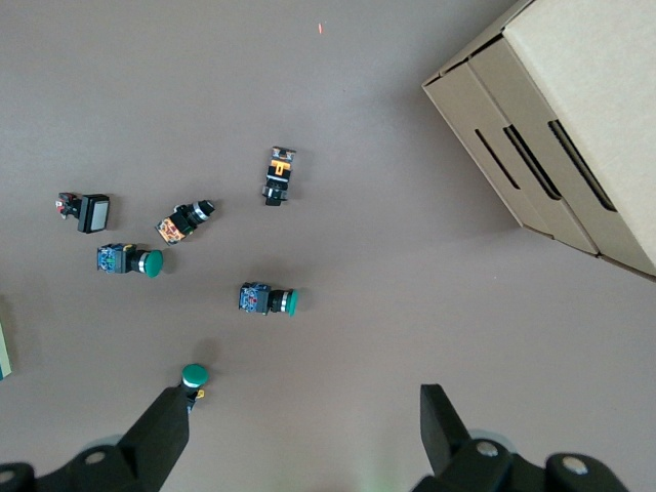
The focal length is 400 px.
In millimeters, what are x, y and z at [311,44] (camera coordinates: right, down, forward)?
(-24, -256, 496)

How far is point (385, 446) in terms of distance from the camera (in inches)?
25.41

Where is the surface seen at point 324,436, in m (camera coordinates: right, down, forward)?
(-0.010, 0.306, 0.640)

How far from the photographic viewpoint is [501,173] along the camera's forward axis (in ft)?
1.562

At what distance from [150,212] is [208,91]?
0.599 feet

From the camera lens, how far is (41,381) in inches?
24.04

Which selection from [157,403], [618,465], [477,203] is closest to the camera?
[157,403]

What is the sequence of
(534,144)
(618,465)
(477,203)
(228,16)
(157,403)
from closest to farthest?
(157,403) → (534,144) → (228,16) → (477,203) → (618,465)

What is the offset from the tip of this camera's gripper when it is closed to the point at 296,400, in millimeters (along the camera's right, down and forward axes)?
(-42, 181, 459)

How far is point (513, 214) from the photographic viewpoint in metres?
0.552

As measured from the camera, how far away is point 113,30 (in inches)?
19.32

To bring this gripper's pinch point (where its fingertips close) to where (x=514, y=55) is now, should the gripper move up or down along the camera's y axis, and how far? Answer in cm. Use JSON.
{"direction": "up", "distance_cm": 19.5}

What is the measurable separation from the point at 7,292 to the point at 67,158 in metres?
0.225

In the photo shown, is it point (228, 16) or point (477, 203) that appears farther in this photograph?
point (477, 203)

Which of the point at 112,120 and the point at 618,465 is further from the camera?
the point at 618,465

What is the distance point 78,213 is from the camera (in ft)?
1.717

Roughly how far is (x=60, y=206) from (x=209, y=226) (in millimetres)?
196

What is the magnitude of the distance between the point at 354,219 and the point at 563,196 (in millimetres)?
260

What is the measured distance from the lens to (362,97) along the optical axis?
0.512m

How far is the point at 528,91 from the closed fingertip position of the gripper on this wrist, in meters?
0.269

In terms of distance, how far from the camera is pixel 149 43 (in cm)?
49.5

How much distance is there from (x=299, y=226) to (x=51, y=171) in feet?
1.127

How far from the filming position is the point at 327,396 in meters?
0.622

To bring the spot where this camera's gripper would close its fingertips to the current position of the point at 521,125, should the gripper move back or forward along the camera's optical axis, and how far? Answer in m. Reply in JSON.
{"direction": "forward", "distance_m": 0.177}

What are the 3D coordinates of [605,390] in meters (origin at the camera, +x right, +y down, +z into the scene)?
(0.436, 0.226, 0.623)

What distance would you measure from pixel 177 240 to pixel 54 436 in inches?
16.13
